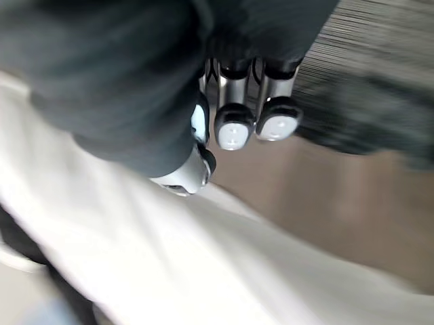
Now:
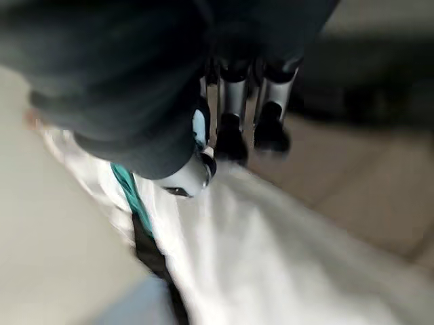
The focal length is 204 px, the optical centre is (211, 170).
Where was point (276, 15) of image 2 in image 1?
on the gripper
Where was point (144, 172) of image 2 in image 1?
on the gripper
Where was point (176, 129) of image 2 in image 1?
on the gripper
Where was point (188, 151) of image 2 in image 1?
on the gripper
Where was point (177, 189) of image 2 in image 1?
on the gripper
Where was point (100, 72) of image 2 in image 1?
on the gripper
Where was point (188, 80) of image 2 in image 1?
on the gripper
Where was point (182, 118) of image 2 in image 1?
on the gripper
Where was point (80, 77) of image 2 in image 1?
on the gripper
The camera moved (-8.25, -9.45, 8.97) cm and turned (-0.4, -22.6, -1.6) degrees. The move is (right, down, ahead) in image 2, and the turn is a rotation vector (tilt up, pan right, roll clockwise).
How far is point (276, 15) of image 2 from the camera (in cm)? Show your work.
Match in image 1: it moves with the camera, so can't triangulate
Depth by eye ~ 6.2 cm
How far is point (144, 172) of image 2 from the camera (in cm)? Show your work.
Match in image 1: it moves with the camera, so can't triangulate
Depth by eye ~ 8.2 cm
